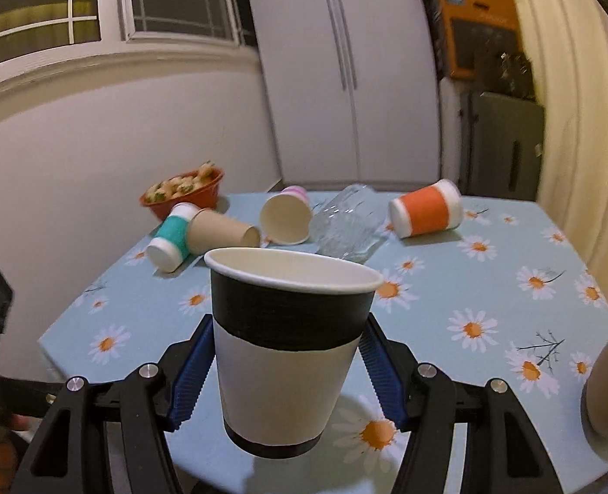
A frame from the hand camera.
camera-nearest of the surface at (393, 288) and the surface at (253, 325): the surface at (253, 325)
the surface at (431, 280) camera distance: 276 millimeters
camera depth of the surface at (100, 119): 534 millimeters
